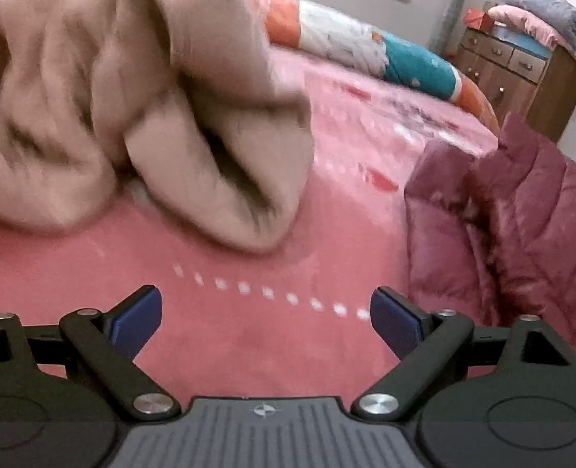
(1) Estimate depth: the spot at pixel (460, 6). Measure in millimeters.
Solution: Depth: 1868 mm.
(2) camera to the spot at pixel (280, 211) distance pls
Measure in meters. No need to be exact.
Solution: Approximately 0.28 m.
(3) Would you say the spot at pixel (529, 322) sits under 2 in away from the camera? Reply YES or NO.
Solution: NO
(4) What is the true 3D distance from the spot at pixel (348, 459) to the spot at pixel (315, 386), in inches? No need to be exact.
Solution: roughly 7 in
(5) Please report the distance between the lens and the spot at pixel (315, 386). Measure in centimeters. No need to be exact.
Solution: 21 cm, roughly.
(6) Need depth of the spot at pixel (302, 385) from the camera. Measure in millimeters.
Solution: It's about 211 mm away.
